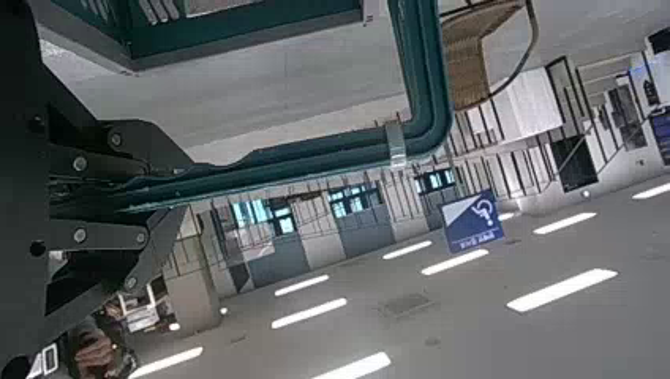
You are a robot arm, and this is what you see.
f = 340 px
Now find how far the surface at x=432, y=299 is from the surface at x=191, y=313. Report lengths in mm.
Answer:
~4187 millimeters
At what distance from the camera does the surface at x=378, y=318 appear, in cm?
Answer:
~453.7 centimeters
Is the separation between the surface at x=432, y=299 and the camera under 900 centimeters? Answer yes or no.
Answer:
Yes
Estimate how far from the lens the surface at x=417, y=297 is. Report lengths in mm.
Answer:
~4743 millimeters
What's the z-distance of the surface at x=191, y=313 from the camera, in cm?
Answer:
~605.2 centimeters
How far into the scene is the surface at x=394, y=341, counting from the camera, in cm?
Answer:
~380.3 centimeters
